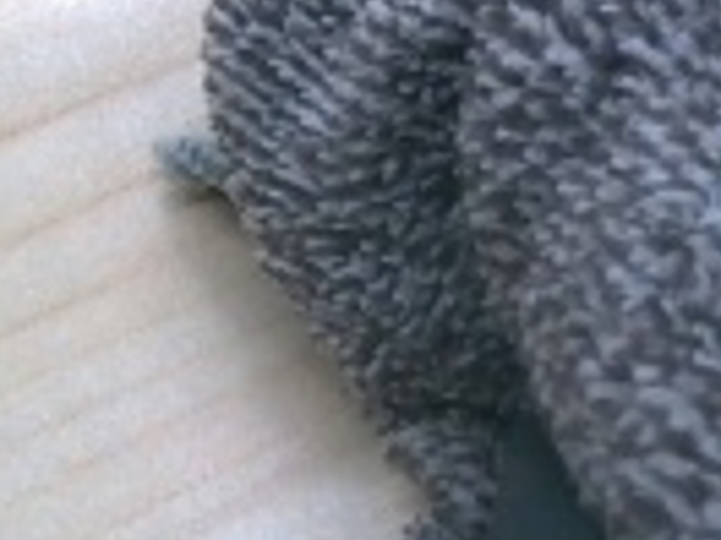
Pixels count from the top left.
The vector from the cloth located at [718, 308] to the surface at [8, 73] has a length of 3.7 inches.
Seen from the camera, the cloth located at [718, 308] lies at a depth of 2.5 inches.
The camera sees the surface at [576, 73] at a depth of 3.0 inches.
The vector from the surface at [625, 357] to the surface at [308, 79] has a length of 1.5 inches.
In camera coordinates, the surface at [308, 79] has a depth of 3.7 inches.
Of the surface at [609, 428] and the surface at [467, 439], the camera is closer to the surface at [609, 428].
